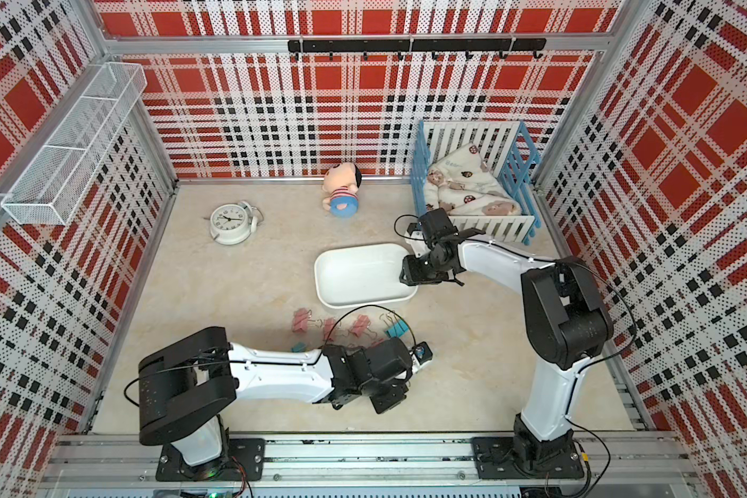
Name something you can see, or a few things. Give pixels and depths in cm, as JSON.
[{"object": "black hook rail", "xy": [295, 47], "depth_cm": 89.9}, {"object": "blue white toy crib", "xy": [484, 175], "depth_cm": 118.3}, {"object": "aluminium front rail", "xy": [640, 459], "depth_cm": 76.1}, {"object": "pink baby doll toy", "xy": [342, 180], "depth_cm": 113.1}, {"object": "printed crib blanket", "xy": [462, 183], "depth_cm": 119.1}, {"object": "white alarm clock", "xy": [231, 224], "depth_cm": 107.5}]
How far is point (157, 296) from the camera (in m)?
0.99
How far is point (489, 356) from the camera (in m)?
0.88
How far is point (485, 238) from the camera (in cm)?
69.7
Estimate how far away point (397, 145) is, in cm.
120.9
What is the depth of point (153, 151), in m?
1.14
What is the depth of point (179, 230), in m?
1.12
